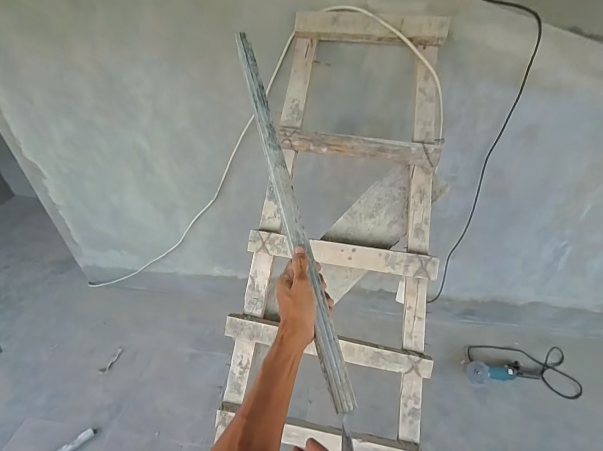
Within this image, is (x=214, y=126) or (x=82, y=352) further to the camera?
(x=82, y=352)

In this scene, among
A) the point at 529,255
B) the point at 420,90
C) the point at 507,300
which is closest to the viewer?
the point at 420,90

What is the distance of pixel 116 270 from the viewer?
1.880m

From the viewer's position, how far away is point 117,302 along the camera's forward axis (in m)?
1.853

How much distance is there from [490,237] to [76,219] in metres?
2.077

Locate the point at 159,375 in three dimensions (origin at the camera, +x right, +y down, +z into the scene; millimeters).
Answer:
(-678, 714, 1525)

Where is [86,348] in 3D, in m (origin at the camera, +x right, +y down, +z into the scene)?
(-1.116, 0.642, 1.658)

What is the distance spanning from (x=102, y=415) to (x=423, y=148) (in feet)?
5.484

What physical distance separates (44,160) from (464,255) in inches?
78.54

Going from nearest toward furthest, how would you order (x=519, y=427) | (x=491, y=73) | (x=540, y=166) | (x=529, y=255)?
(x=491, y=73) < (x=540, y=166) < (x=519, y=427) < (x=529, y=255)

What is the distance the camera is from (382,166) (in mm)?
1330

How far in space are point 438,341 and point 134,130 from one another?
5.619 feet

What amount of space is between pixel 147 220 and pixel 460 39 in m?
1.553

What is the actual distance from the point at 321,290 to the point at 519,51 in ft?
3.346

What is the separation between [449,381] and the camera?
5.000 ft

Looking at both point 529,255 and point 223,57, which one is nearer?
point 223,57

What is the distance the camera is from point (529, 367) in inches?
61.80

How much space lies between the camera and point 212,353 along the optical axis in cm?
161.2

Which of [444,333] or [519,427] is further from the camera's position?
[444,333]

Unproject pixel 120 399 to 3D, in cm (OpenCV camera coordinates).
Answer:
(-81.3, 78.5, 143.9)

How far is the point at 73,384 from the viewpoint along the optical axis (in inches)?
59.95

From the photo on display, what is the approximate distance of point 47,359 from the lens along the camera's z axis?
1641mm

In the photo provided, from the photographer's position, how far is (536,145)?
1174 mm
